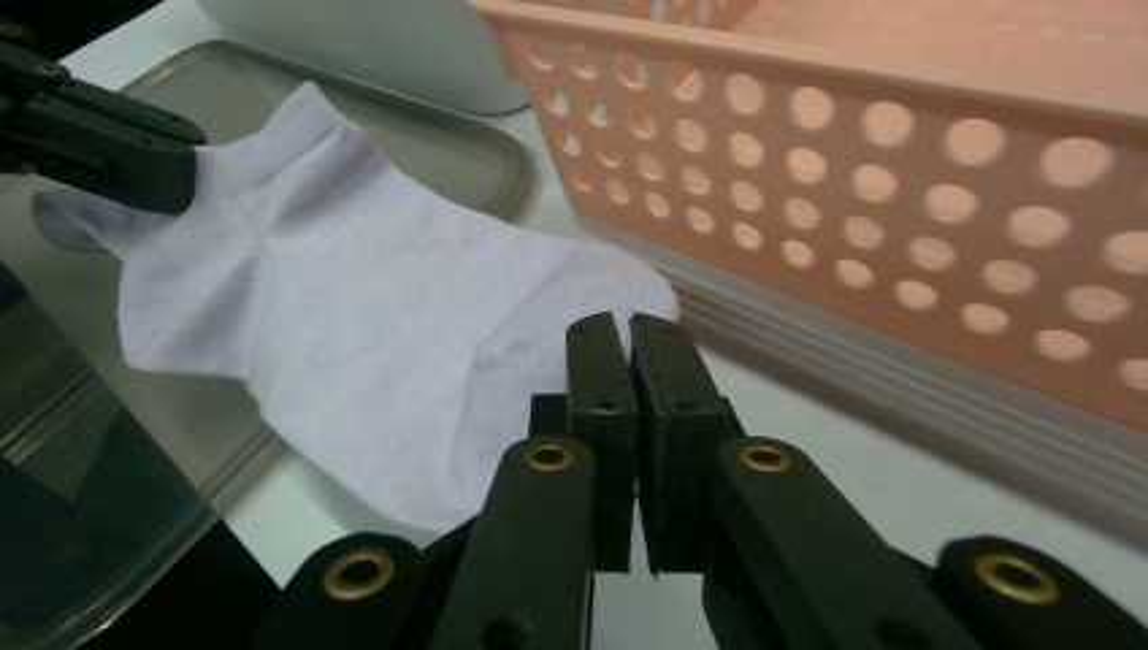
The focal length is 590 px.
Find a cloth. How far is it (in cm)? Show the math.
Pixel: (331, 291)
Edges: (264, 415), (404, 176)
Size in pixels = √((404 - 264)² + (415 - 176)²) = 277 px
True size ≈ 8.0 cm
Depth = focal length · true size / size in pixels = 590 · 8.0 / 277 = 17.0 cm
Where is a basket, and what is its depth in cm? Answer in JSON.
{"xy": [808, 139], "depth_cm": 12.6}
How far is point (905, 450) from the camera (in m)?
0.144
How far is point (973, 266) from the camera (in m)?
0.125
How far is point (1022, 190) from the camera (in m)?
0.106
